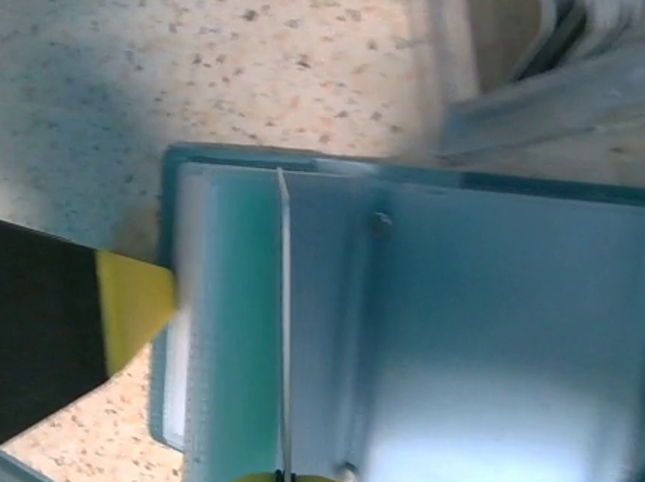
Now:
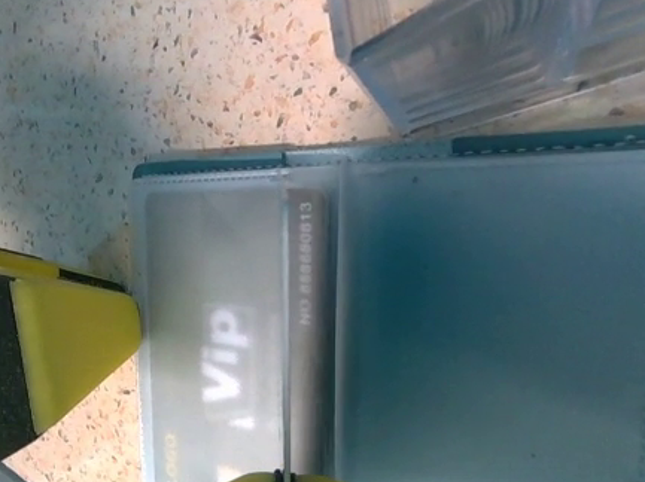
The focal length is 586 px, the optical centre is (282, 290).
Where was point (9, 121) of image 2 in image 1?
[24, 119]
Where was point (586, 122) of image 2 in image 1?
[593, 156]
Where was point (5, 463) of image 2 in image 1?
[6, 450]
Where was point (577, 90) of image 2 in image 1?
[587, 131]
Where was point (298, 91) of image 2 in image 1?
[343, 113]
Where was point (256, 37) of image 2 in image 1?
[302, 64]
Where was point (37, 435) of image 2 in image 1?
moved
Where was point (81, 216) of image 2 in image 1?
[107, 213]
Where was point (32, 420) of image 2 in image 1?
moved
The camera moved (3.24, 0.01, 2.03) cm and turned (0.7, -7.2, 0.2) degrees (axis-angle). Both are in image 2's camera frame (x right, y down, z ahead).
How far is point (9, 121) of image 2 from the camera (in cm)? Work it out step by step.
Match in image 1: (24, 119)
Lens distortion: small
With the camera's turn undone = (24, 119) rotated by (-0.7, 7.2, -0.2) degrees = (108, 135)
Parallax in x = 108 - 9 = 99 px
Pixels from centre = 108 - 282 = -174 px
Depth = (focal length × move right - pixels from centre × move ahead) / parallax = (586 × 3.24 - (-174) × 2.03) / 99 = (1898.64 - (-353.22)) / 99 = 2251.86 / 99 = 22.7 cm
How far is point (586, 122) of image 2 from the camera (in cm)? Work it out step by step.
Match in image 1: (593, 156)
Lens distortion: small
With the camera's turn undone = (593, 156) rotated by (-0.7, 7.2, -0.2) degrees = (693, 152)
Parallax in x = 693 - 586 = 107 px
Pixels from centre = 693 - 282 = 411 px
Depth = (focal length × move right - pixels from centre × move ahead) / parallax = (586 × 3.24 - 411 × 2.03) / 107 = (1898.64 - 834.33) / 107 = 1064.31 / 107 = 9.9 cm
